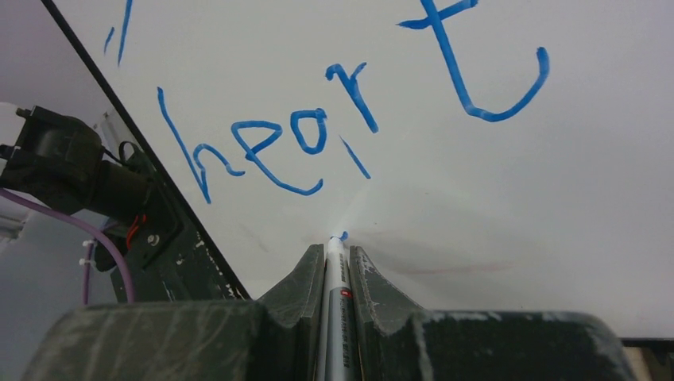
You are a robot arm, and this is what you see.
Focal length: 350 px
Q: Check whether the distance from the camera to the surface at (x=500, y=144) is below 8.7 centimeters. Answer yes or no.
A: No.
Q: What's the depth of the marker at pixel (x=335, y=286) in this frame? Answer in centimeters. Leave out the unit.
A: 10.9
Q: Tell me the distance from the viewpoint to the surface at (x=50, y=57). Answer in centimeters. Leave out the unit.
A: 54.6
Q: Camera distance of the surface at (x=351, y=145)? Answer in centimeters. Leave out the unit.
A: 15.6
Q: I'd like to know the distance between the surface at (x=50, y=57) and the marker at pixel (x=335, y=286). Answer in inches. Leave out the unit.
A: 27.0
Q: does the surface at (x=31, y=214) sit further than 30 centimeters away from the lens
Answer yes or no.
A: Yes.
